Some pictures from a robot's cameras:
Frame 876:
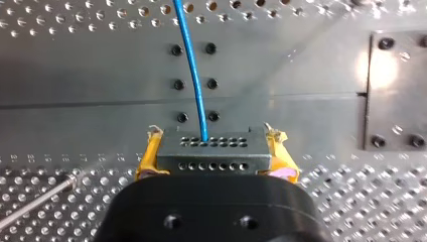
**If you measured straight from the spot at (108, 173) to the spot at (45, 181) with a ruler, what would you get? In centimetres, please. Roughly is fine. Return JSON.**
{"value_cm": 7}

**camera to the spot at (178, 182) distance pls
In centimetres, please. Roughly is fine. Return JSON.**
{"value_cm": 9}

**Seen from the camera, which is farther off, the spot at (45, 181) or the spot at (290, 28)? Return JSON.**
{"value": "spot at (45, 181)"}

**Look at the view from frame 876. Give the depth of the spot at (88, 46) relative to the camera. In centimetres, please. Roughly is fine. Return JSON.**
{"value_cm": 29}

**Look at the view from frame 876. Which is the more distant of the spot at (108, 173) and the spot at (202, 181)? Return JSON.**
{"value": "spot at (108, 173)"}

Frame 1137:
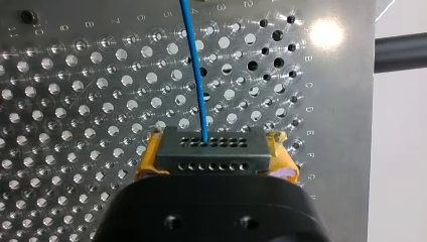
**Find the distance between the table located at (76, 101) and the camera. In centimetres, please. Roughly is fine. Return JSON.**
{"value_cm": 25}

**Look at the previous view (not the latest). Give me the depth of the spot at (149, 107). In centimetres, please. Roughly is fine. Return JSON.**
{"value_cm": 29}

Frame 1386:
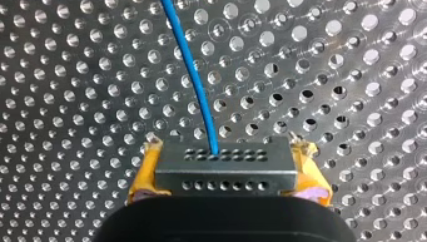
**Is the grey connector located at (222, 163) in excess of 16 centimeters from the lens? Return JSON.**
{"value": false}

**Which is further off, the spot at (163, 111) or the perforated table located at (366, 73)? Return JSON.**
{"value": "spot at (163, 111)"}

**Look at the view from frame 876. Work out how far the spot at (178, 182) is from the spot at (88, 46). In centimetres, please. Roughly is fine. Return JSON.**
{"value_cm": 25}

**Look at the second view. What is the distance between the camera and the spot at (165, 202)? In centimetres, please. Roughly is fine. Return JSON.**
{"value_cm": 8}

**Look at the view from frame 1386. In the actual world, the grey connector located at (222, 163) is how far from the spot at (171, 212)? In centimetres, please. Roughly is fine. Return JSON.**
{"value_cm": 3}

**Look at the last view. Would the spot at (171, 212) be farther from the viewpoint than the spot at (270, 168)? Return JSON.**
{"value": false}

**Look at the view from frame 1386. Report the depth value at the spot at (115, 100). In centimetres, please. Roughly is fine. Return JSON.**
{"value_cm": 29}

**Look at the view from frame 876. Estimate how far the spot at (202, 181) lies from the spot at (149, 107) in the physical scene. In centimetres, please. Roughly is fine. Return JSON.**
{"value_cm": 22}

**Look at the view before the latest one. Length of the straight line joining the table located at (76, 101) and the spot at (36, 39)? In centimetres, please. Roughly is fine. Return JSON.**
{"value_cm": 5}

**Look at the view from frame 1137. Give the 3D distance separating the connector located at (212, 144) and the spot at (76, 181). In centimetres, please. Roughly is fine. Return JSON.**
{"value_cm": 20}

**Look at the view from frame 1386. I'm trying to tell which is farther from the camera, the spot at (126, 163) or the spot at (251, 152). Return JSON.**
{"value": "spot at (126, 163)"}

